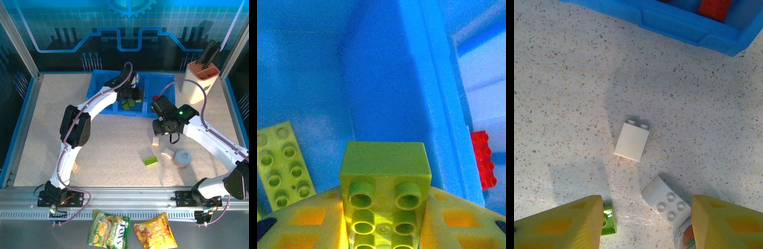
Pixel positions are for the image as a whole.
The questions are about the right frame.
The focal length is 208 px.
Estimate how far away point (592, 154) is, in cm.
25.4
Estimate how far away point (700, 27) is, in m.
0.199
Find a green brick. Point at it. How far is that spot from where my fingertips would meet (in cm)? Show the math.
Where the fingertips would meet: at (647, 206), depth ≈ 9.3 cm
Green brick: at (608, 220), depth ≈ 24.4 cm
Forward = object depth − fingertip depth = 24.4 − 9.3 = 15.1 cm
Right of the fingertips ≈ -4.4 cm
Down from the fingertips ≈ 7.4 cm
Total distance = √(forward² + right² + down²) = √(15.1² + (-4.4)² + 7.4²) = 17.4 cm
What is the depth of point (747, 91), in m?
0.259
